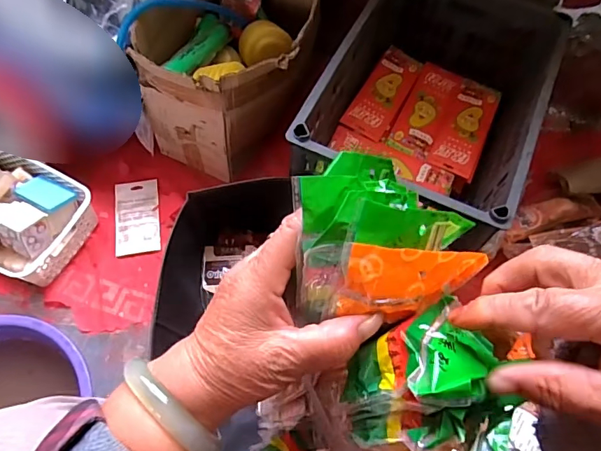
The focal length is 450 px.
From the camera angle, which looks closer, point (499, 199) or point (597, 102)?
point (499, 199)

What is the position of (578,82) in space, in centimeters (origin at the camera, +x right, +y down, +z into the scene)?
(63.8, -32.7, 104.2)

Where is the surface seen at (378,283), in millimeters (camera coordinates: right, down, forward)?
(40, 30, 234)

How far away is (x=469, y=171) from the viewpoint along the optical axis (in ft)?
2.95

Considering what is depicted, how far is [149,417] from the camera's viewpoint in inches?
9.28

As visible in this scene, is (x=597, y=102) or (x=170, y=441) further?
(x=597, y=102)

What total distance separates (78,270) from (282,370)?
0.72m

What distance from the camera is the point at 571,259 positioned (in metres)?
0.22

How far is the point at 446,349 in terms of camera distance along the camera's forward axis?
0.750 feet

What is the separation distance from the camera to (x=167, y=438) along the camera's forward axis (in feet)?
0.77

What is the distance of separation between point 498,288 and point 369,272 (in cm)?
6.9

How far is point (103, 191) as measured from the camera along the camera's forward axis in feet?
3.00

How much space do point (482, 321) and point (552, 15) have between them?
84.9cm

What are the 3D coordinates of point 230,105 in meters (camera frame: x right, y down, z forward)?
(-0.116, -0.200, 0.753)

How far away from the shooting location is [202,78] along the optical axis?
2.317 ft

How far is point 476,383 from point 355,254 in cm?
8.4

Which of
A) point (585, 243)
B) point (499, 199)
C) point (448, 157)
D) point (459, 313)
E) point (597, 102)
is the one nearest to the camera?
point (459, 313)

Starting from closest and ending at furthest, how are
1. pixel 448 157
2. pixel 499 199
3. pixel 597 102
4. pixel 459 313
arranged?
pixel 459 313 → pixel 499 199 → pixel 448 157 → pixel 597 102

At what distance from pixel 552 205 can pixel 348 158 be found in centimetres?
83.7

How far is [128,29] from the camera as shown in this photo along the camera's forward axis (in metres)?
0.74

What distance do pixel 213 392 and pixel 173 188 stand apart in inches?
29.33

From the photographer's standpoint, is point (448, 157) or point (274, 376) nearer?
point (274, 376)

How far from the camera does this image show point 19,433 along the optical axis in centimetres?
30.5
